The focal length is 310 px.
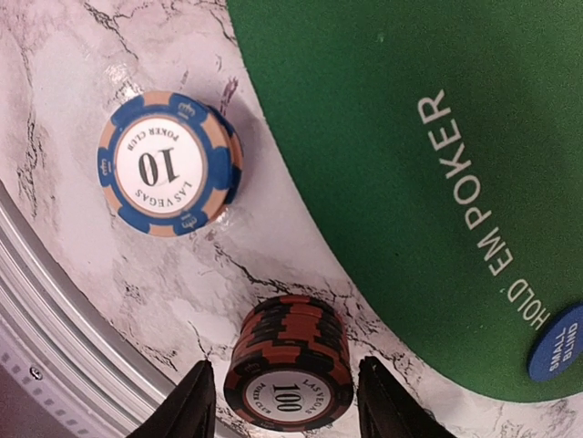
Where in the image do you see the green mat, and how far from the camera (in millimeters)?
[383, 137], 86 millimeters

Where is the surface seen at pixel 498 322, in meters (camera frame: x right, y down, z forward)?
(0.090, 0.044, 0.105)

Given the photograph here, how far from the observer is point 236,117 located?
0.089 m

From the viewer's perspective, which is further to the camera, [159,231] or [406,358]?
[406,358]

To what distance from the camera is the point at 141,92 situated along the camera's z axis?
0.087 metres

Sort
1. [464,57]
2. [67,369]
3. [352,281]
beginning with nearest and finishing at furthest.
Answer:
[464,57]
[352,281]
[67,369]

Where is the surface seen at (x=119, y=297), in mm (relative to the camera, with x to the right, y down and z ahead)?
(-66, 32, 111)

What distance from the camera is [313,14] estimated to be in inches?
3.00

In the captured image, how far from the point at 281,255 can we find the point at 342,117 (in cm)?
4.7

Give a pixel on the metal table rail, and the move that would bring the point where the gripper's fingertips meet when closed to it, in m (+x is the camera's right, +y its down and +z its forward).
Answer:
(55,310), offset (-0.112, -0.006, 0.026)

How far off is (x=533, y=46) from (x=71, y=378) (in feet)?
0.867

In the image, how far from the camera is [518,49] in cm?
7.4

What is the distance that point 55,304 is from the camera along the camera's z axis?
0.118m

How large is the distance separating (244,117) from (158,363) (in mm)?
109

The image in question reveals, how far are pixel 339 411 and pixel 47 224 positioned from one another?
12.9 centimetres

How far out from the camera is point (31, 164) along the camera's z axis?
0.313ft

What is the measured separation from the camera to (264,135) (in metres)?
0.090

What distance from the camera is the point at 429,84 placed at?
8.1 cm

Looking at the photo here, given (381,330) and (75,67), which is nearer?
(75,67)

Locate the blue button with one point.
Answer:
(560, 342)
